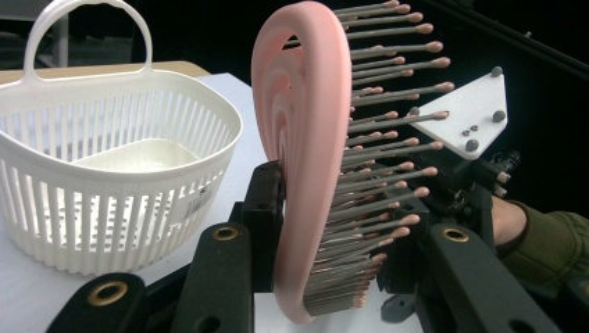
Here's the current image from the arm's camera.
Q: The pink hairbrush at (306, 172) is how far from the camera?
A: approx. 59 millimetres
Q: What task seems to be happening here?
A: Probably putting a hairbrush into, or taking it out of, a basket
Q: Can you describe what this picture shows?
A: A black gripper holds a pink hairbrush with grey bristles next to a white plastic basket on a light-coloured table, with a person's sleeved arm visible at the right.
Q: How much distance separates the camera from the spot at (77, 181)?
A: approx. 150 millimetres
